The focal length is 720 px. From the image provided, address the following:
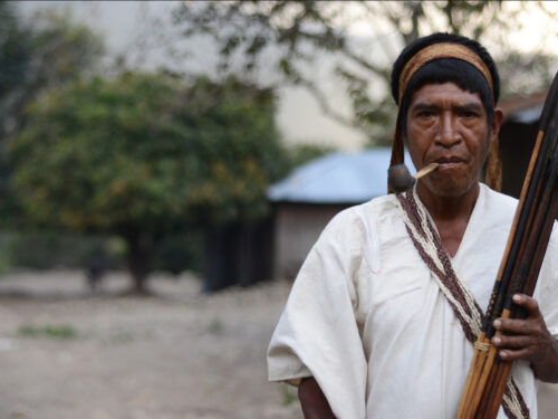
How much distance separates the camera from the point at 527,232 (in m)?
1.46

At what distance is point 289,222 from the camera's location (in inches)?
748

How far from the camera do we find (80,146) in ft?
51.3

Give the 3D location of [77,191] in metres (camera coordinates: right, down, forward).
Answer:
(-4.46, -0.40, 15.77)

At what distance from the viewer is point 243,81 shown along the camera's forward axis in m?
6.71

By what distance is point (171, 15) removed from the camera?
6.04 m

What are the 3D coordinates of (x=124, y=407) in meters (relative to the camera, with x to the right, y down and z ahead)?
(-1.30, 1.66, 5.99)

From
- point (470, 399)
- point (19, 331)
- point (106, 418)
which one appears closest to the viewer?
point (470, 399)

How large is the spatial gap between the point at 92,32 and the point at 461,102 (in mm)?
16885

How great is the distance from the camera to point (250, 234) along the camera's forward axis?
20751 millimetres

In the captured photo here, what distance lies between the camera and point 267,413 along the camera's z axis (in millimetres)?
5656

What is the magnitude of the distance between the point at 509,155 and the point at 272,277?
12165mm

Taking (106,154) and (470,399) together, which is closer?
(470,399)

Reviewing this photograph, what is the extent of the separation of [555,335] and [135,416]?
14.7 ft

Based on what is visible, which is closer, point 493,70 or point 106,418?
point 493,70

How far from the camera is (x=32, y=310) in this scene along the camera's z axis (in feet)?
50.1

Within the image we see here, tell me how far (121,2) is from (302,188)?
13.9m

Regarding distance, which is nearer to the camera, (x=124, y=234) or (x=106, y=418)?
(x=106, y=418)

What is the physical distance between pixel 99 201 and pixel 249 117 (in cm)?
409

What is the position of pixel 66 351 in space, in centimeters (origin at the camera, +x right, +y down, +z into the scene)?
(-280, 187, 939)

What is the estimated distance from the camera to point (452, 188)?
1.62 meters

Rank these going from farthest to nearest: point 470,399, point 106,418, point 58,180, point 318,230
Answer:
point 318,230 → point 58,180 → point 106,418 → point 470,399

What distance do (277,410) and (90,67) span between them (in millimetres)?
14219
